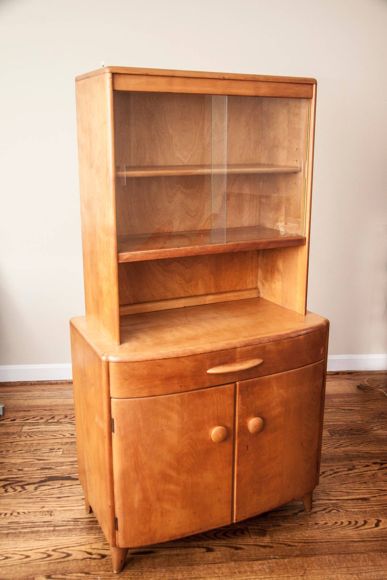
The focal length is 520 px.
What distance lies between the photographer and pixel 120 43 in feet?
9.58

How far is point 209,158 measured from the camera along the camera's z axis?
1.85 m

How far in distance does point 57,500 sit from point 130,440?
2.54 ft

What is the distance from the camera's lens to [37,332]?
10.7ft

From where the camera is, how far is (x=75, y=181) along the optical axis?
3068 millimetres

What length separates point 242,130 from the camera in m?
1.88

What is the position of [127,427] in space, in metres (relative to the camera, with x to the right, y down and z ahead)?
(-0.22, 0.45, 1.72)

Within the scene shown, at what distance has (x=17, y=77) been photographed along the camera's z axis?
9.58 ft

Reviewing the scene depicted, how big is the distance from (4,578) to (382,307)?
2679 mm

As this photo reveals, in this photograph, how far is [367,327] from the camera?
11.5 feet

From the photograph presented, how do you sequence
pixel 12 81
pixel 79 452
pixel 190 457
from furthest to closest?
pixel 12 81 > pixel 79 452 > pixel 190 457

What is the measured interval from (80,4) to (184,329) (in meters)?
2.04

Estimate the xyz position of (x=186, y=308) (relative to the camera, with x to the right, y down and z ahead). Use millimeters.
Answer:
(-31, 80, 2199)

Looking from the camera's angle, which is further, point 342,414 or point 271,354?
point 342,414

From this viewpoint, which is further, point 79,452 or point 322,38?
point 322,38

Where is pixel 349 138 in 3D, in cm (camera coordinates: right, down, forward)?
(95, -93, 319)

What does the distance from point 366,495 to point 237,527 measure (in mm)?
613

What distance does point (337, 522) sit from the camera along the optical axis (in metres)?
2.14

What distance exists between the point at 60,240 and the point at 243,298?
1.34m

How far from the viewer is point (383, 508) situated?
222cm

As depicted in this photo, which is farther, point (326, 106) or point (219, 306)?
point (326, 106)

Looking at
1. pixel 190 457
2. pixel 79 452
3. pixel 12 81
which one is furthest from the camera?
pixel 12 81

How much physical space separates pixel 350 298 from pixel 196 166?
6.42 ft
